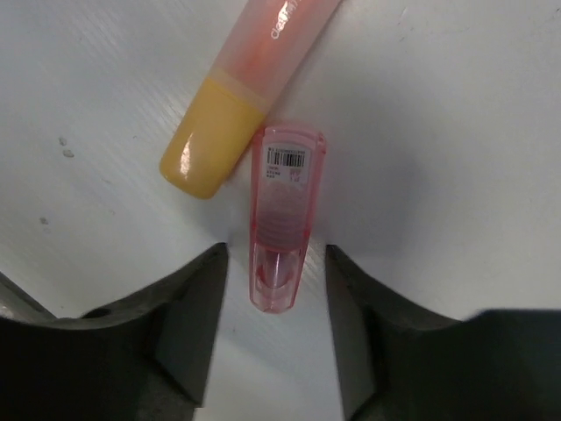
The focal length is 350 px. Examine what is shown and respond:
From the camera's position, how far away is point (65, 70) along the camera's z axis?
129mm

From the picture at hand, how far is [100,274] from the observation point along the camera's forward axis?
168 millimetres

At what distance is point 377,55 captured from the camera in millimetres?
117

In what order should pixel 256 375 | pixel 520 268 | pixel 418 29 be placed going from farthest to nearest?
pixel 256 375 > pixel 520 268 > pixel 418 29

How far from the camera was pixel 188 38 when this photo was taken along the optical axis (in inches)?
4.74

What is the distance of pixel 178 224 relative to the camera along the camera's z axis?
152mm

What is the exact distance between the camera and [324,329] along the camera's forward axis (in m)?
0.169

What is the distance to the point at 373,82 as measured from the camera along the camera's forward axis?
0.396 ft

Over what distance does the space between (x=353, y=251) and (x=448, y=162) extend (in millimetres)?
52

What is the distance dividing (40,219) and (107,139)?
2.23 inches

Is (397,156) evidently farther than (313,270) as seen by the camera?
No

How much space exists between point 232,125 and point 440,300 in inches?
4.68

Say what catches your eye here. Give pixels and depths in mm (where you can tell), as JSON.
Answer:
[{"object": "yellow cap", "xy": [209, 140], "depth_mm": 119}, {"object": "clear pink marker", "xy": [282, 210]}]

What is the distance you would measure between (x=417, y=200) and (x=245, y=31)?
0.291ft

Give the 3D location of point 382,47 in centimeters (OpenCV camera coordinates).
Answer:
(3.2, -5.4, 11.6)

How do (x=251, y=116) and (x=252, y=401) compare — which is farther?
(x=252, y=401)

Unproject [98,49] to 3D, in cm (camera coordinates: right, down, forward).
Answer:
(-7.0, -5.8, 12.5)

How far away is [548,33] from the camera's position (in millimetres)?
110
